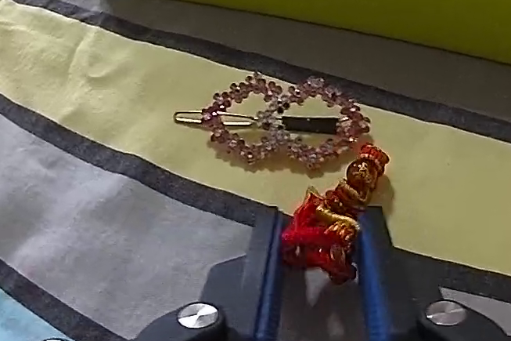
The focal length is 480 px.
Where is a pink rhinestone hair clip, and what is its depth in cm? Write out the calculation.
Position in the image: (282, 128)
Edge pixels: (176, 112), (369, 127)
Size in pixels = √((369 - 176)² + (127 - 112)²) = 194 px
Physical size ≈ 6.3 cm
Distance = focal length × physical size / size in pixels = 480 × 6.3 / 194 = 15.6 cm
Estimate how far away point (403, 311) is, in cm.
7.9
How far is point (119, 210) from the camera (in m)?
0.133
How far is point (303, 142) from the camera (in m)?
0.144
